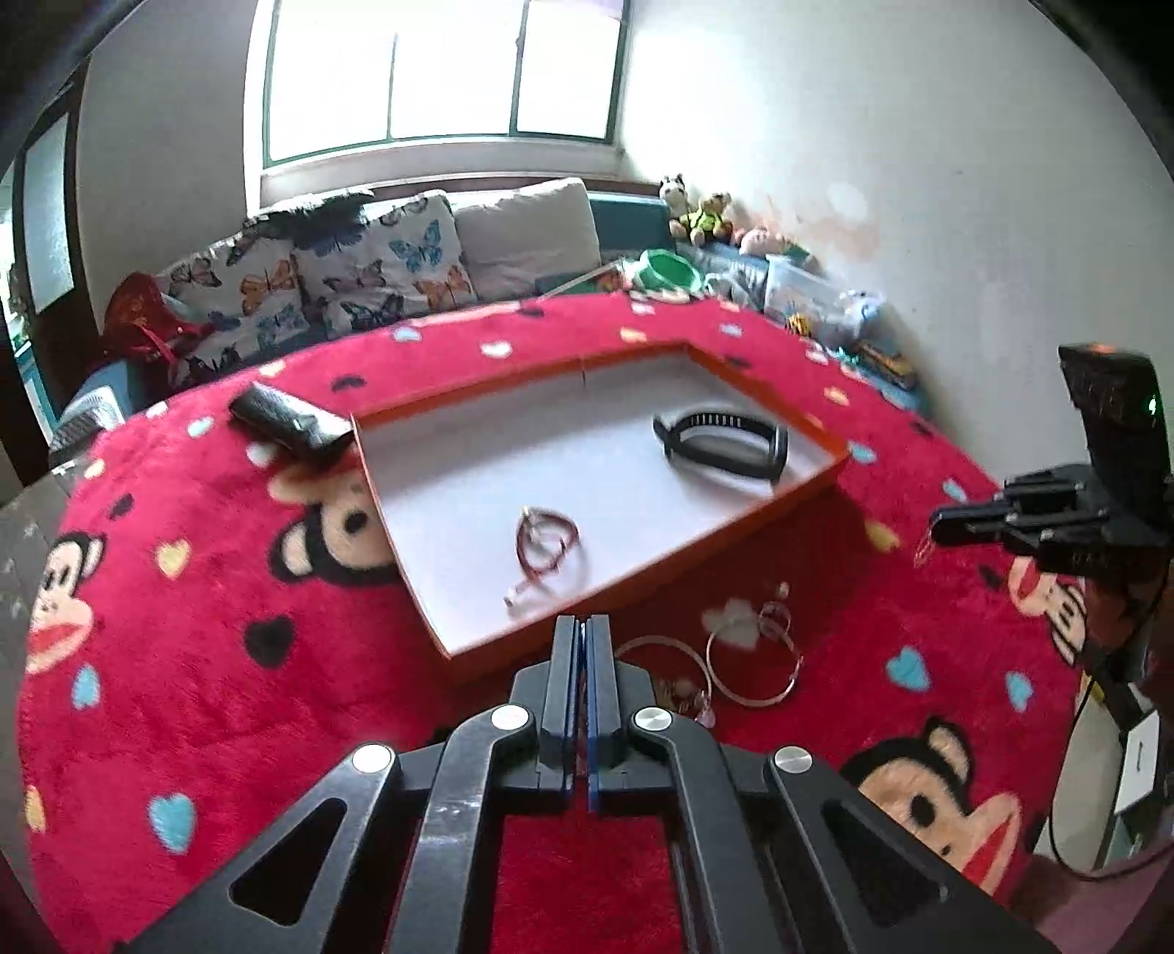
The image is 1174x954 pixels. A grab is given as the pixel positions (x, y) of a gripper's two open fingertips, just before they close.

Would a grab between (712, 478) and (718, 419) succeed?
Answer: Yes

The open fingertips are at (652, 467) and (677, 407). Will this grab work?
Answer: No

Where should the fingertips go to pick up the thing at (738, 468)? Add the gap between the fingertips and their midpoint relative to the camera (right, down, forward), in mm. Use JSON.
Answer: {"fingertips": [[744, 449], [797, 465]], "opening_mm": 43, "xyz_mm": [136, -39, 315]}

